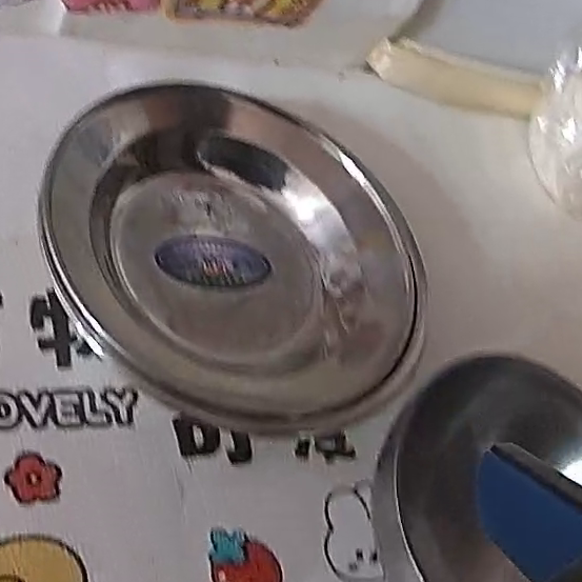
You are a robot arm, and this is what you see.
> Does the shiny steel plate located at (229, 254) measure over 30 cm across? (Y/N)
N
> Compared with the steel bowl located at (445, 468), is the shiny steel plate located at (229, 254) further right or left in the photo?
left
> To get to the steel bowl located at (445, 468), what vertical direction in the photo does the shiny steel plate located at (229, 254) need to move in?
down
